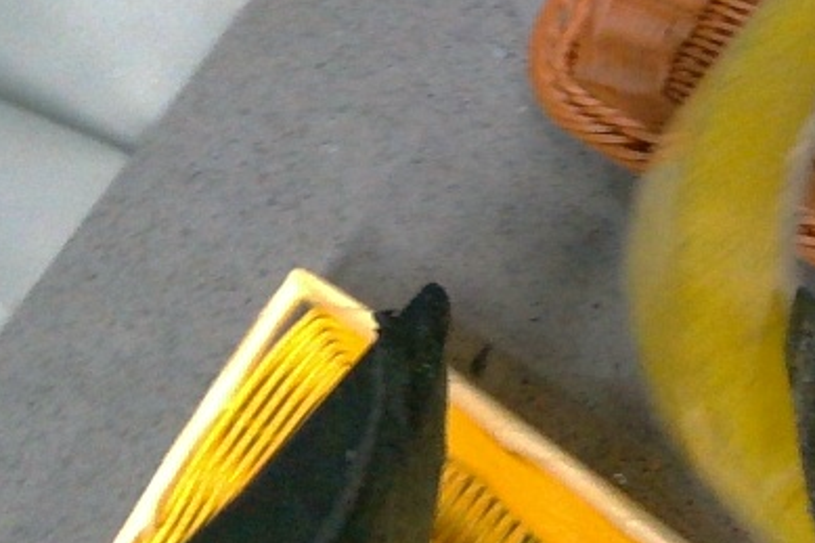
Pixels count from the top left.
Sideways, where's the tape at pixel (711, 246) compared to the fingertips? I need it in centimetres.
About 1.3 centimetres to the right, I think.
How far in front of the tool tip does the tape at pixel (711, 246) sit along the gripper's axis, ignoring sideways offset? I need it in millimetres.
8 millimetres or so.
